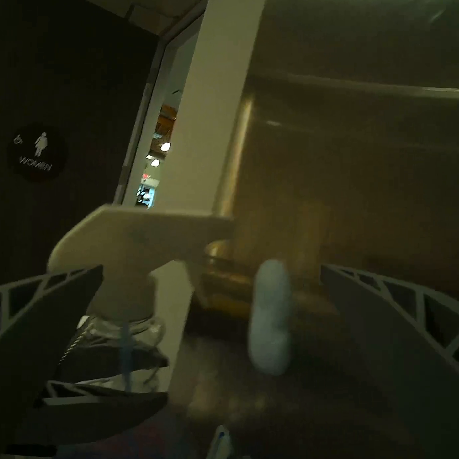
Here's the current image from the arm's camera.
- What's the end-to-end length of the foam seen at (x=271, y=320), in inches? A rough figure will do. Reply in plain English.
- The true length of the foam seen at (x=271, y=320), not its pixel size, is 3 in.
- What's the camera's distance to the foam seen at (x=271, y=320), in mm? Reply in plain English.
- The camera is separated from the foam seen at (x=271, y=320) by 192 mm.
